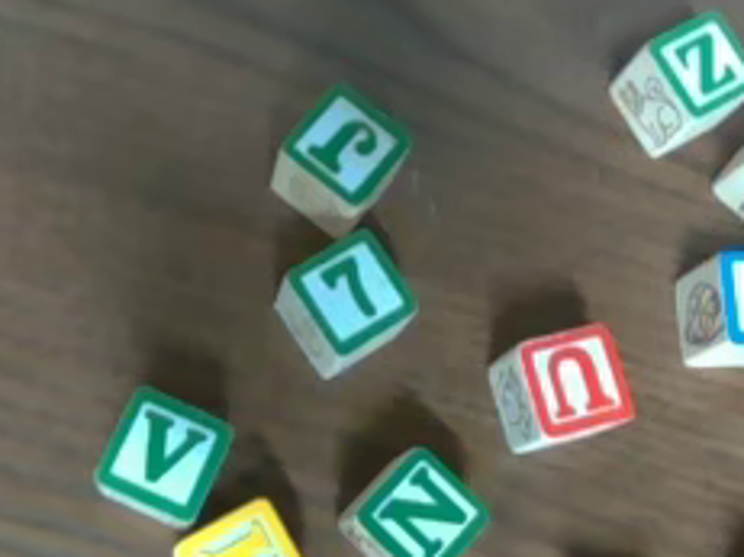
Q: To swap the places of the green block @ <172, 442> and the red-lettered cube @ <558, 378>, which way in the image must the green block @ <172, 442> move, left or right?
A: right
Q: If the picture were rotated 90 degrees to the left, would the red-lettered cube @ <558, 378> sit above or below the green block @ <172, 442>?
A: above
